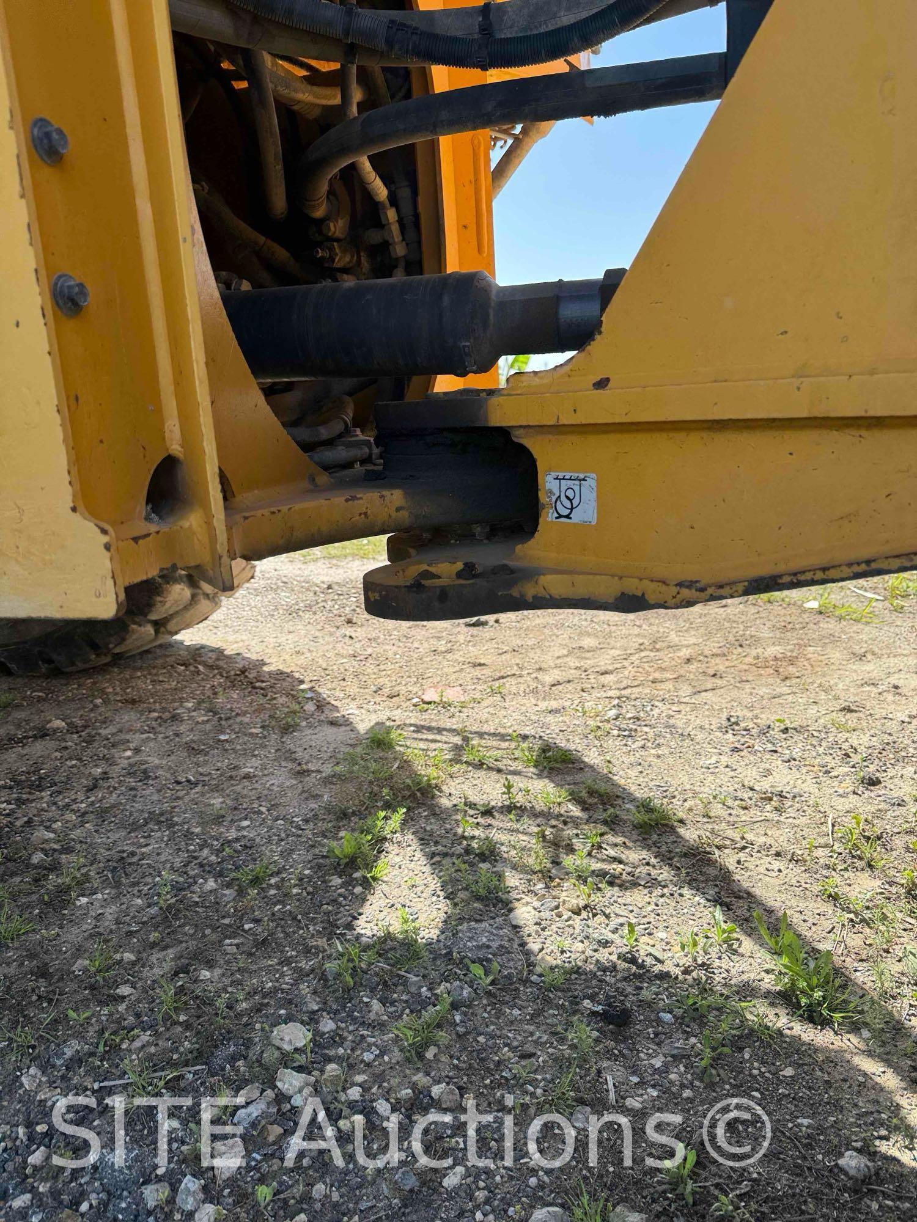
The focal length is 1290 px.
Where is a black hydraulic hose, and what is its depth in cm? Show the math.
Location: (507, 109)
Opposite edges: (302, 160), (724, 61)
Apparent size = √((724 − 302)² + (160 − 61)²) = 433 px
True size ≈ 67.2 cm
Depth = focal length × true size ÷ apparent size = 1290 × 67.2 ÷ 433 = 200.2 cm
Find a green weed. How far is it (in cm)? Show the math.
Location: (807, 977)
Opposite edges: (755, 910), (845, 1024)
Apparent size = √((845 − 755)² + (1024 − 910)²) = 145 px
True size ≈ 17.4 cm
Depth = focal length × true size ÷ apparent size = 1290 × 17.4 ÷ 145 = 154.8 cm
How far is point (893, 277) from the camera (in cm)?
144.0
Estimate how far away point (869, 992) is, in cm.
157.2
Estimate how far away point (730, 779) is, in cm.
210.0
